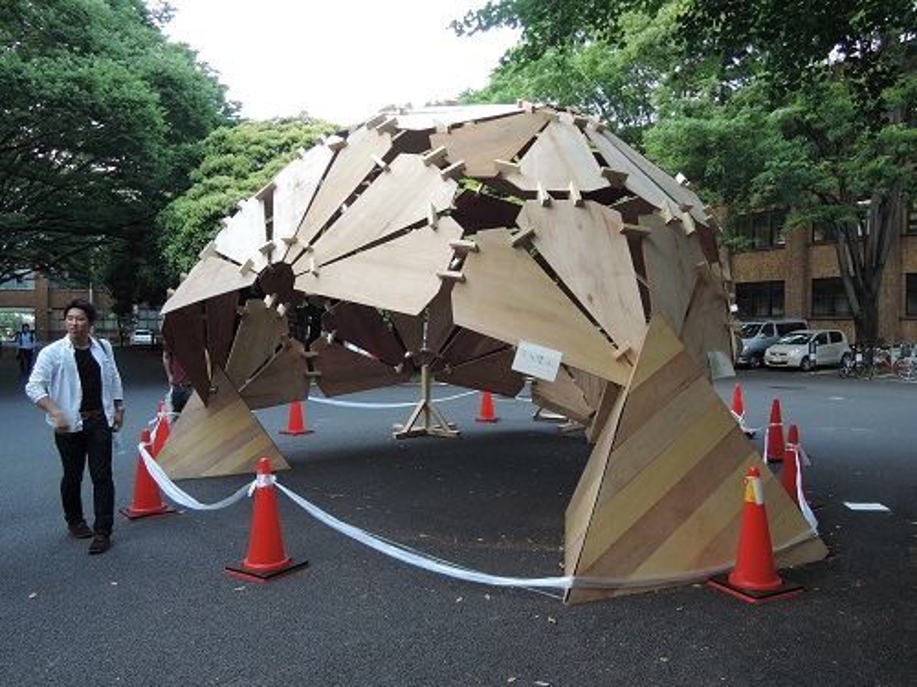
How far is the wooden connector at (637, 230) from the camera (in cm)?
565.0
